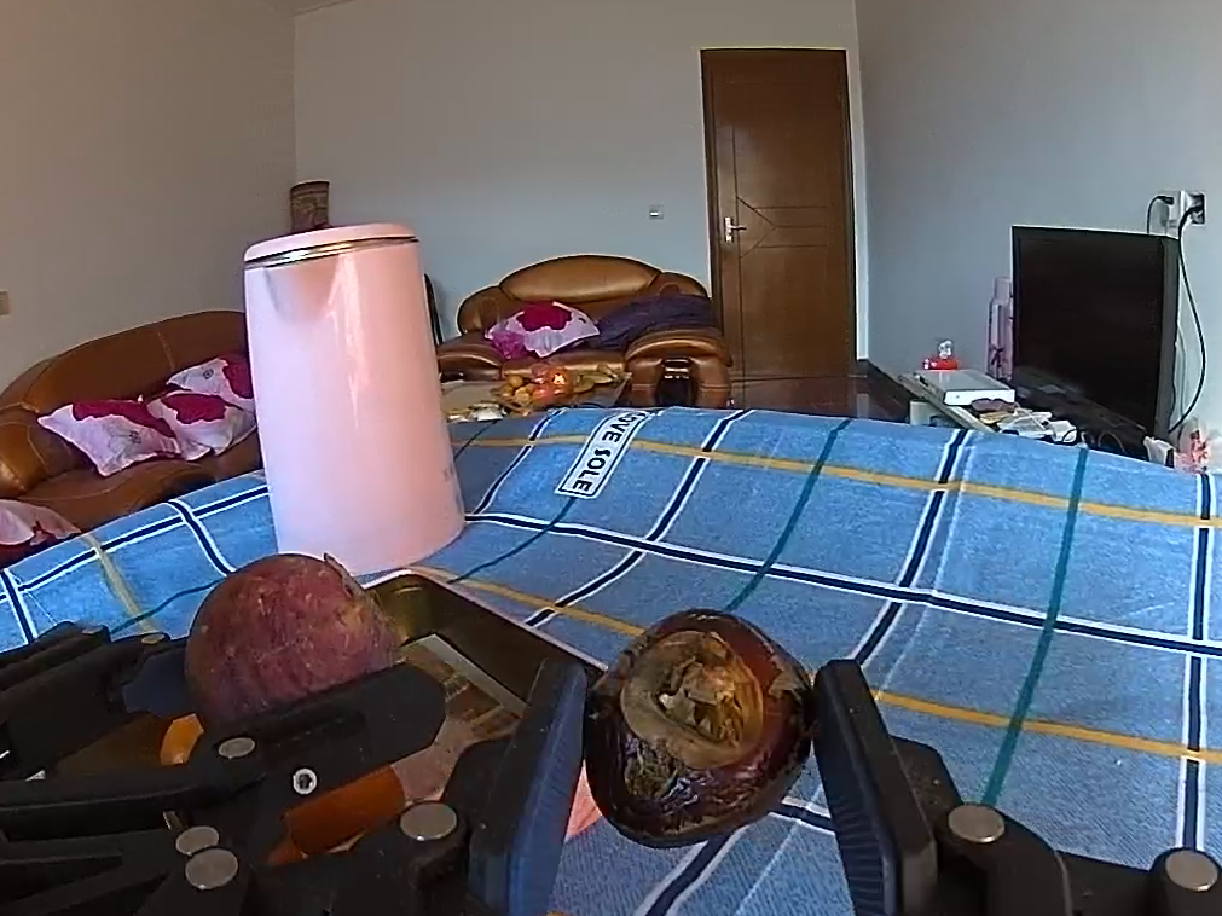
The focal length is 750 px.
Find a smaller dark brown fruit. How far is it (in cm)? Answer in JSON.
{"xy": [701, 716], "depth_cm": 10.8}
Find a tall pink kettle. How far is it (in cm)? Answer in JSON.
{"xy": [359, 465], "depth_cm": 42.6}
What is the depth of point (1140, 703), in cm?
26.5
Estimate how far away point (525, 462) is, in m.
0.546
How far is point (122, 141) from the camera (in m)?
2.364
